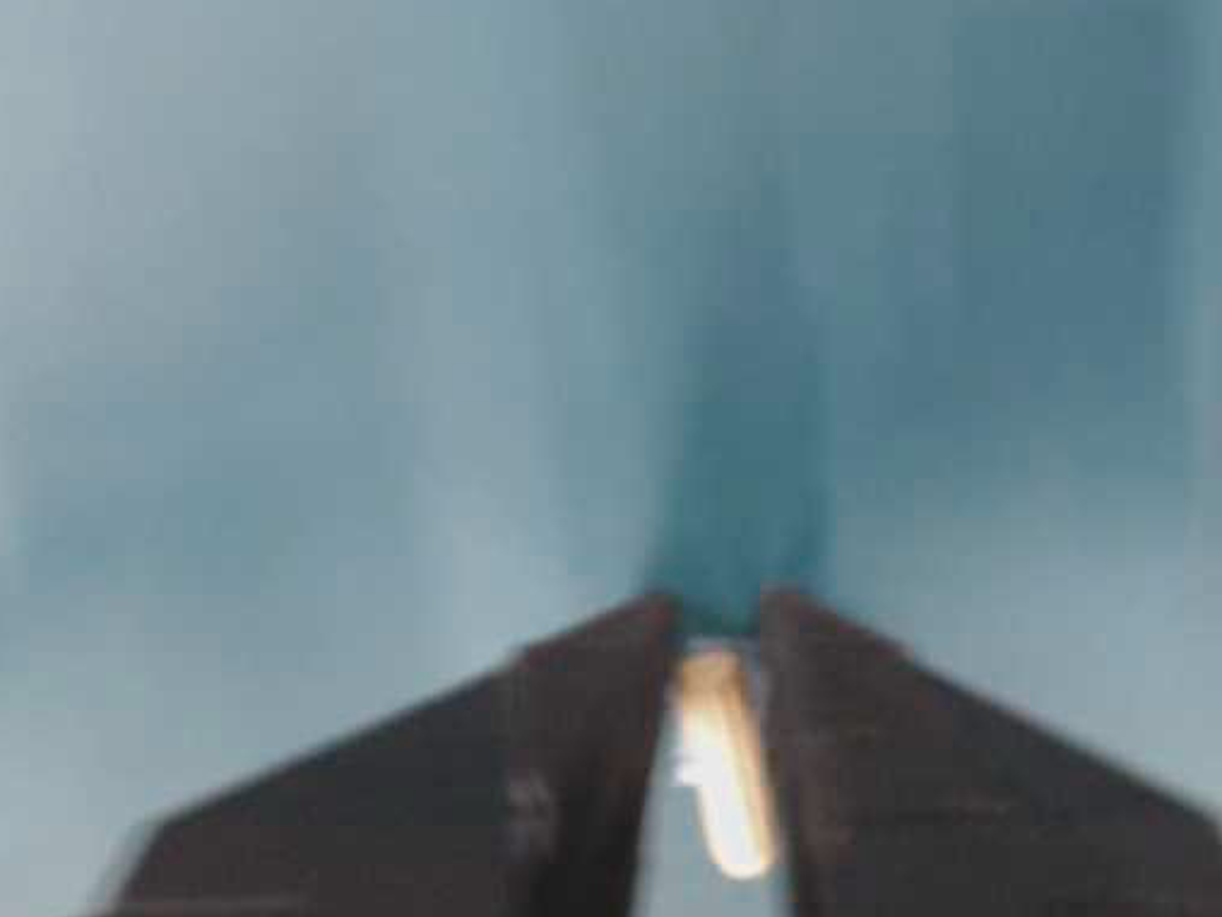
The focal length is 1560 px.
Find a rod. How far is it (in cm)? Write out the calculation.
Location: (725, 759)
Opposite edges: (700, 648), (738, 879)
Size in pixels = √((738 - 700)² + (879 - 648)²) = 234 px
True size ≈ 2.8 cm
Distance = focal length · true size / size in pixels = 1560 · 2.8 / 234 = 18.7 cm
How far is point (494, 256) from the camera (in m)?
0.164
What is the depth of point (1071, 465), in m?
0.171
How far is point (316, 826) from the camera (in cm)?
9.0
